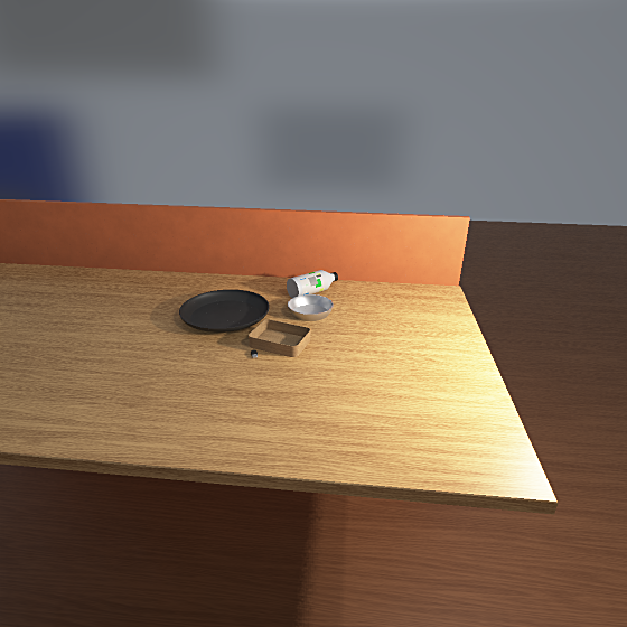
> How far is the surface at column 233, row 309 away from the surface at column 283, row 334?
About 21.2 cm.
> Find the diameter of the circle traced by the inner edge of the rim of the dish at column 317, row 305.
About 12.7 cm.
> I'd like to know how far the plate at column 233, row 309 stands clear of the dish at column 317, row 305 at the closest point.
About 5.3 cm.
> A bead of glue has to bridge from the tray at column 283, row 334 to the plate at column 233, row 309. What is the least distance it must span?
About 2.1 cm.
